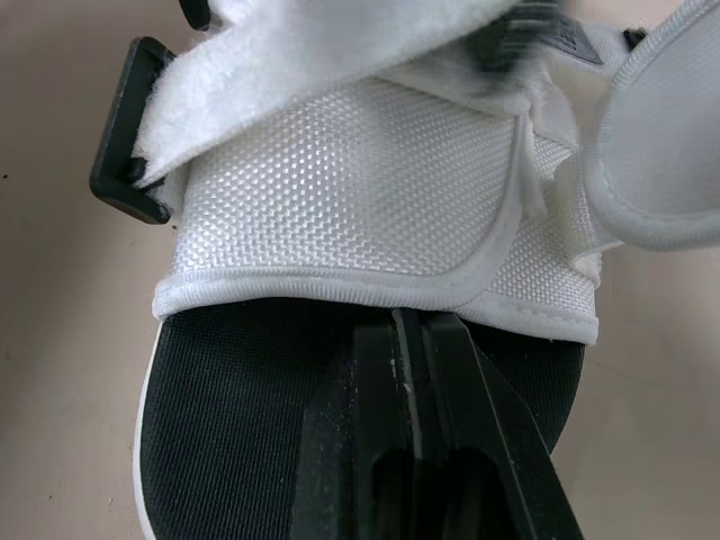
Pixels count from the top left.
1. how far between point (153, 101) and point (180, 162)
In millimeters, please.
They're about 13 mm apart.
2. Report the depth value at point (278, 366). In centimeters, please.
Roughly 9.2 cm from the viewpoint.
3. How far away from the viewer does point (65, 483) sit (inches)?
Close to 3.7 in.
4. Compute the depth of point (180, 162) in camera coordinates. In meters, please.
0.073 m or so.
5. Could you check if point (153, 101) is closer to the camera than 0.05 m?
no
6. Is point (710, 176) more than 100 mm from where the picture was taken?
no
